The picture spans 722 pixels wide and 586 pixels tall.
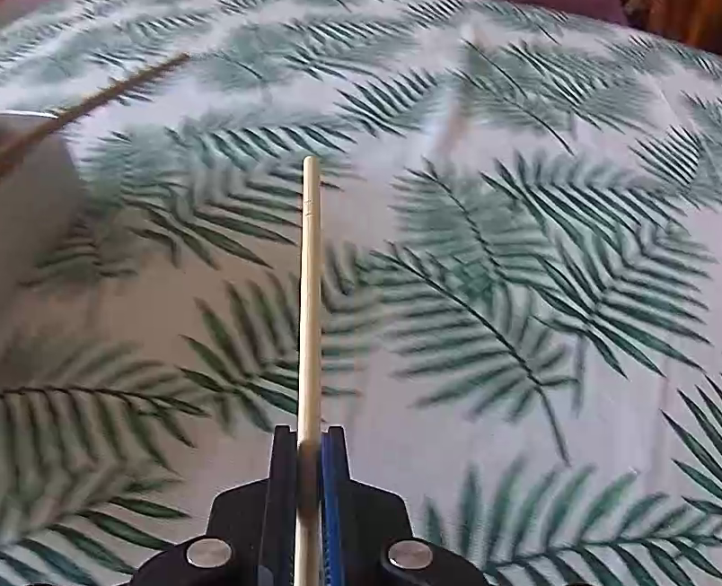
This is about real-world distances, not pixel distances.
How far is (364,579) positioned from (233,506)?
0.028 metres

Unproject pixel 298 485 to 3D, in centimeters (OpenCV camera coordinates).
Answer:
(-1.2, 3.7, 10.1)

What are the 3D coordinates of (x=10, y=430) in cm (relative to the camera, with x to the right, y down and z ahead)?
(-14.0, 5.5, 18.5)

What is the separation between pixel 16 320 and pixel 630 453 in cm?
27.2

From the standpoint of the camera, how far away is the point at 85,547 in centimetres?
15.6

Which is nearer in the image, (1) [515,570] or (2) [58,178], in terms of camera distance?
(1) [515,570]

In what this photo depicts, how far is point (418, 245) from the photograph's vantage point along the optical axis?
26.0 cm

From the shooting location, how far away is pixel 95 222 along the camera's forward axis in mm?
274

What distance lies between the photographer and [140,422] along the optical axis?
19.2 cm

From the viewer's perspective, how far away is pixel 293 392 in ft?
0.667

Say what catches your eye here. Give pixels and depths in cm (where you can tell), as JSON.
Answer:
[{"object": "tablecloth", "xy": [536, 261], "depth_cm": 25.3}, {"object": "pale chopstick", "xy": [309, 288]}, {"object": "brown chopstick", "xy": [24, 144]}]

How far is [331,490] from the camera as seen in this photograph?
9.5cm

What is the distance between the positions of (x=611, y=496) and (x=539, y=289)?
10.0 cm

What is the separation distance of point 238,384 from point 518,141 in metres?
0.229

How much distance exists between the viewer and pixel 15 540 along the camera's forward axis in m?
0.154

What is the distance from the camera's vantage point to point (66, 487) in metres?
0.171

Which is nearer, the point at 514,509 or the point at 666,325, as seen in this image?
the point at 514,509
